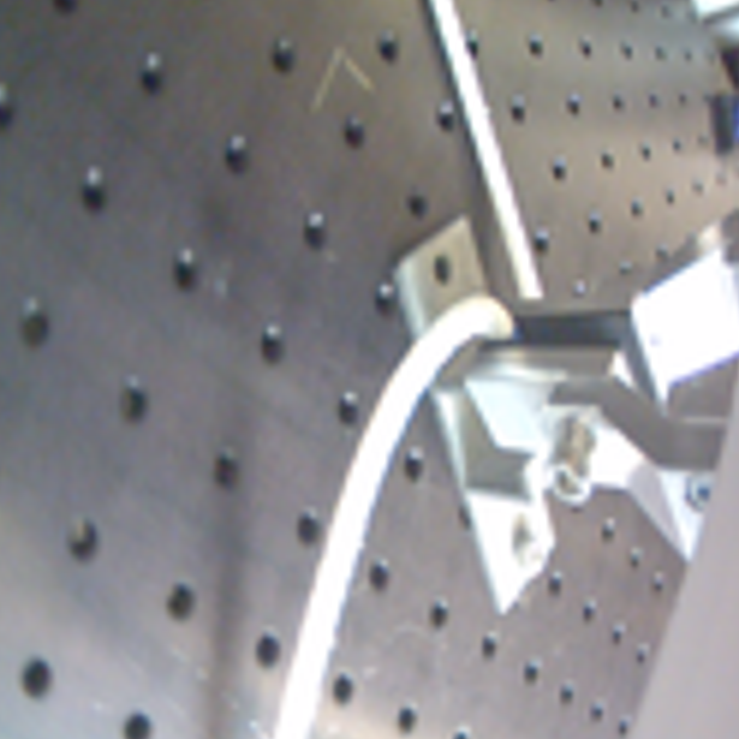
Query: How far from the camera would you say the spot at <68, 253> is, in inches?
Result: 4.7 in, roughly.
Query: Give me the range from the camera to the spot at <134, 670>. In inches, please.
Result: Roughly 4.9 in from the viewpoint.
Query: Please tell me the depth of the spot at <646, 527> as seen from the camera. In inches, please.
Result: I'd estimate 9.7 in.
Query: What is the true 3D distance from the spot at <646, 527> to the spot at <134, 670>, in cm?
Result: Approximately 20.7 cm.
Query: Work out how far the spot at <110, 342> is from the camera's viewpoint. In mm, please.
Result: Depth: 125 mm.
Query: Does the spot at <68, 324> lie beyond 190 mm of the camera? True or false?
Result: false
